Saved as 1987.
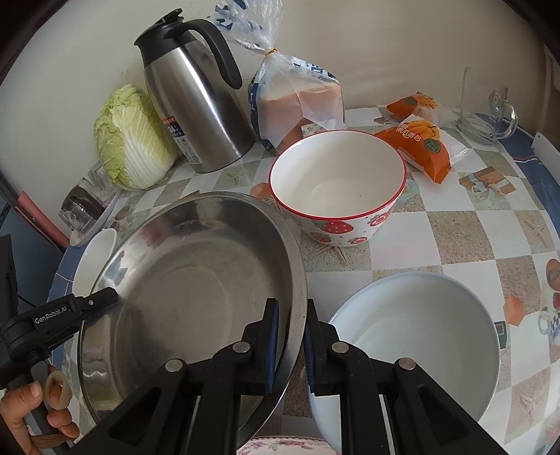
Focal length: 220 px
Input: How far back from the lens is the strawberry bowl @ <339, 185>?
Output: 22.6 cm
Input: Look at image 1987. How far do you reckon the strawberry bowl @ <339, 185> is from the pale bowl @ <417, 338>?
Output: 16.7 cm
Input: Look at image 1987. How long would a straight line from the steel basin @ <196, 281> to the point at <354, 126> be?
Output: 31.0 cm
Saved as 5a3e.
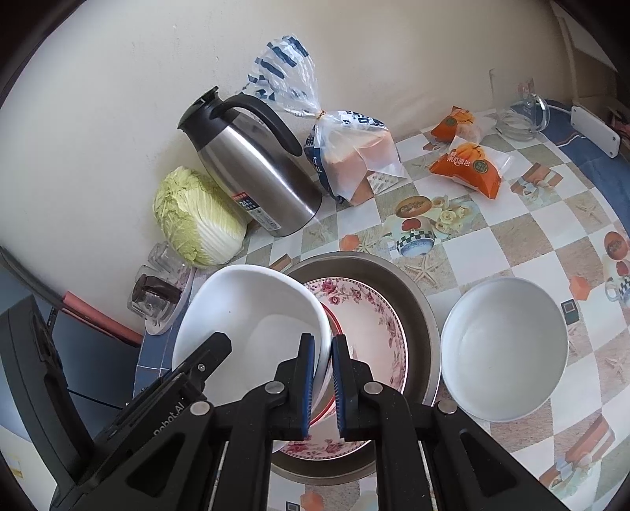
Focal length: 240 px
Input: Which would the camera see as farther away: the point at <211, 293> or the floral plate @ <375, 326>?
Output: the floral plate @ <375, 326>
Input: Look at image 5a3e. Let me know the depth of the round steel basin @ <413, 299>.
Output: 18.7 cm
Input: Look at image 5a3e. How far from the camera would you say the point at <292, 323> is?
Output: 16.0 cm
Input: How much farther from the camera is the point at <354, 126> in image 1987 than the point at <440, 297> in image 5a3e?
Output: 7.6 cm
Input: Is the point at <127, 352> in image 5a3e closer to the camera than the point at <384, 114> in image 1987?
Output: no
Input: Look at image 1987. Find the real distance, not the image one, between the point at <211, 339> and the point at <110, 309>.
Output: 13.2 cm
